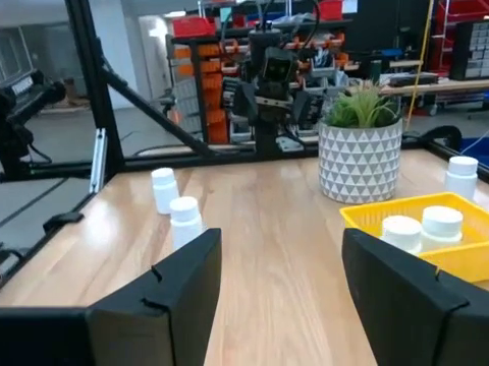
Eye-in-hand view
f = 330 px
From the camera's view, is it untrue that the plant near column 362, row 110 is not to the right of the white bottle near column 462, row 178?
no
To shove the basket near column 475, row 260 toward the middle of the image, which side of it do you press on, right or left?
right
Reading this photo right to left, which comes first, the white bottle near column 462, row 178 or the plant near column 362, row 110?
the white bottle
